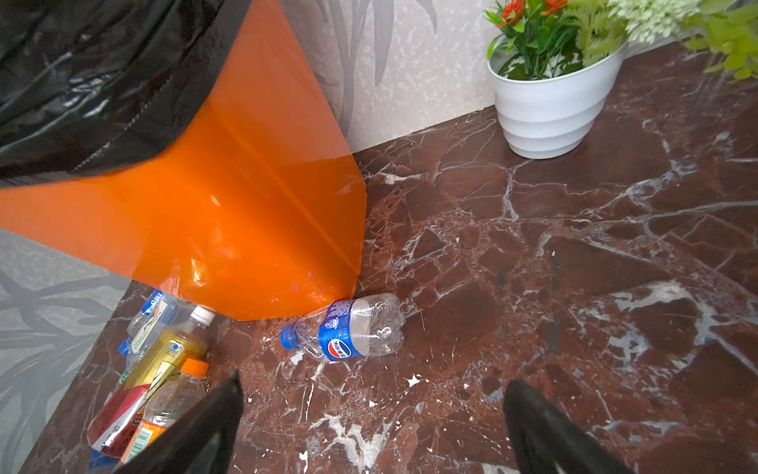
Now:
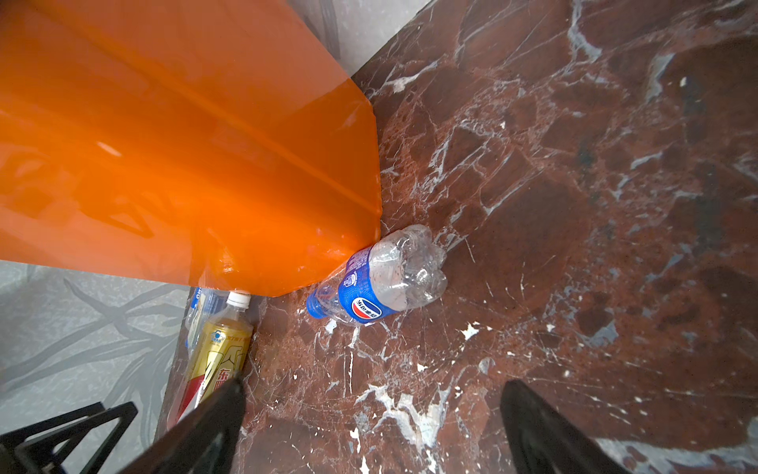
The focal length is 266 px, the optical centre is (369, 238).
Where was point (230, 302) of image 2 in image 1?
[194, 316]
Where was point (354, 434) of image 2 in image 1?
[303, 456]
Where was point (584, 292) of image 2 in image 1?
[488, 366]
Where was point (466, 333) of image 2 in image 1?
[410, 381]
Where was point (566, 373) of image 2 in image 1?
[471, 418]
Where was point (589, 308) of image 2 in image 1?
[490, 377]
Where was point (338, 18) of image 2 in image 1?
[354, 112]
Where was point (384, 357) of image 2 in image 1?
[342, 392]
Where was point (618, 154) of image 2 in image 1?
[518, 283]
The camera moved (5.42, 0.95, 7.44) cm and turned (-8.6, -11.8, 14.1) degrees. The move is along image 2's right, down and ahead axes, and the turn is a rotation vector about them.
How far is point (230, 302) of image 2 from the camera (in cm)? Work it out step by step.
Match in image 1: (194, 316)
Lens distortion: small
Without the rotation = (194, 316) rotated by (8.6, 11.8, -14.1) degrees = (284, 298)
Disparity in x = 284 - 230 = 54 px
Pixels from centre = 284 - 369 = -85 px
Depth = (focal length * move right - pixels from centre * move ahead) / disparity = (266 * 5.42 - (-85) * 7.44) / 54 = (1441.72 - (-632.4)) / 54 = 2074.12 / 54 = 38.4 cm
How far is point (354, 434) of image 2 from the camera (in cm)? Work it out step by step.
Match in image 1: (303, 456)
Lens distortion: small, but non-square pixels can throw off triangulation
Depth: about 24.0 cm
